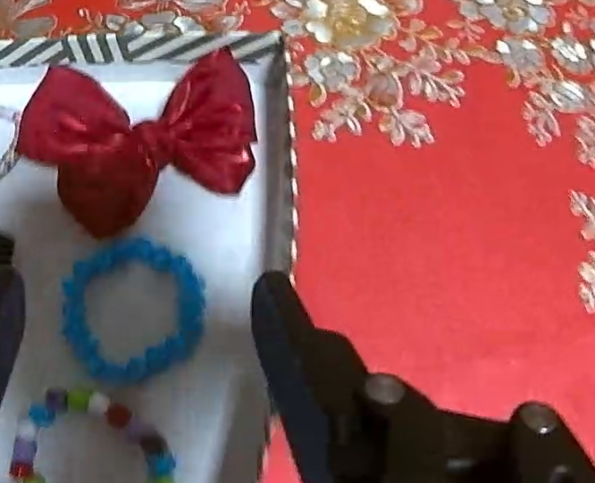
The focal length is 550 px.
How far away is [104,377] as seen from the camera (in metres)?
0.208

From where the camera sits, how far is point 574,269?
23.4 centimetres

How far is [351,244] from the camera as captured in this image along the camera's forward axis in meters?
0.239

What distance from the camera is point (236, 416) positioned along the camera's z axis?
0.206m

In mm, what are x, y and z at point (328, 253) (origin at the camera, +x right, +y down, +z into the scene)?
(13, 6, 237)

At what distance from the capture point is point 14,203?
9.39 inches

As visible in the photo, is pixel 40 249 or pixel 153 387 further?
pixel 40 249

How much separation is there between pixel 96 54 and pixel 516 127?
0.715 ft

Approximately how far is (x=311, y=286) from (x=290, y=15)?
0.156 metres

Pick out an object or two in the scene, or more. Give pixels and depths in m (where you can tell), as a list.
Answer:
- multicoloured bead bracelet [96,469]
- striped-rim white tray [279,155]
- red bow [138,137]: 0.229 m
- red cloth [514,200]: 0.247 m
- blue bead bracelet [134,306]

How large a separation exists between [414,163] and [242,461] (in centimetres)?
15.0

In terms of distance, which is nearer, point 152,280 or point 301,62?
point 152,280

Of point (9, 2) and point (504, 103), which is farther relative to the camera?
point (9, 2)

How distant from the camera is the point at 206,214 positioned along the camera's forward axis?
0.239m

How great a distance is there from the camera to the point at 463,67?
277mm

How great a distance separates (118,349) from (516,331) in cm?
16.8

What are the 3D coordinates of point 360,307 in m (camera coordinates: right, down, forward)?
(0.027, 0.028, 0.228)

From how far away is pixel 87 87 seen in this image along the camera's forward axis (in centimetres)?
22.3
